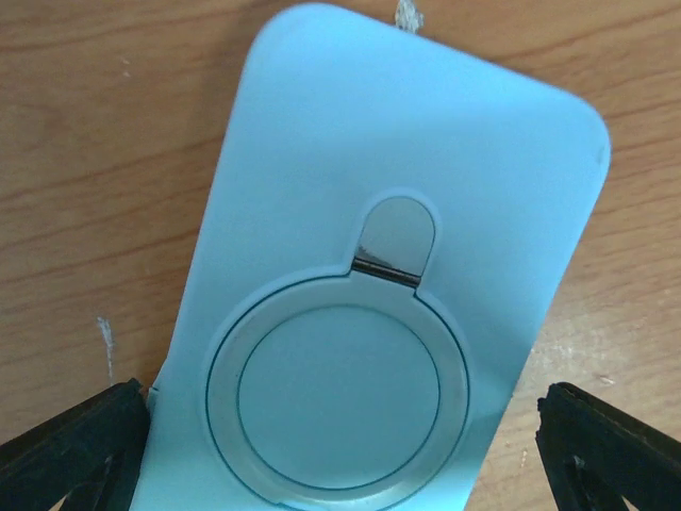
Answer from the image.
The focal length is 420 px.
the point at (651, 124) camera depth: 92 millimetres
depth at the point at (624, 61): 89 millimetres
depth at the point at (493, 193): 82 millimetres
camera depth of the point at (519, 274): 84 millimetres
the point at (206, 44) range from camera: 84 millimetres
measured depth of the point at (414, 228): 82 millimetres
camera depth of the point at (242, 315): 82 millimetres
